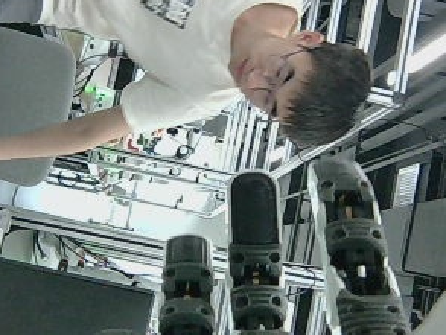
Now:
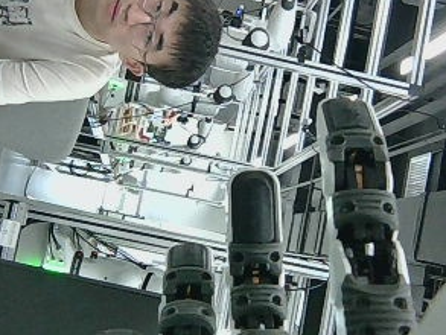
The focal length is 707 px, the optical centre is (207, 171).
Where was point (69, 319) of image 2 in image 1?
[39, 313]
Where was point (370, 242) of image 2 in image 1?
moved
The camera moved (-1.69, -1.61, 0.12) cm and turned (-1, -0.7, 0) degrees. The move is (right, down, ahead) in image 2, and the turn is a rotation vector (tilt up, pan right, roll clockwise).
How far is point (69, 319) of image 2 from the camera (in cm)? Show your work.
Match in image 1: (39, 313)
Lens distortion: small
Corrected for the turn = (39, 313) rotated by (1, 0.7, 0) degrees = (49, 300)
Disparity in x = 49 - 69 = -20 px
Pixels from centre = 49 - 207 = -158 px
Depth = (focal length · move right - pixels from centre · move ahead) / disparity = (707 · (-1.69) - (-158) · 0.12) / (-20) = (-1194.83 - (-18.96)) / (-20) = -1175.87 / (-20) = 58.8 cm
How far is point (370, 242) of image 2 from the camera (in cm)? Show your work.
Match in image 1: it moved, so can't triangulate
Depth ≈ 20.6 cm
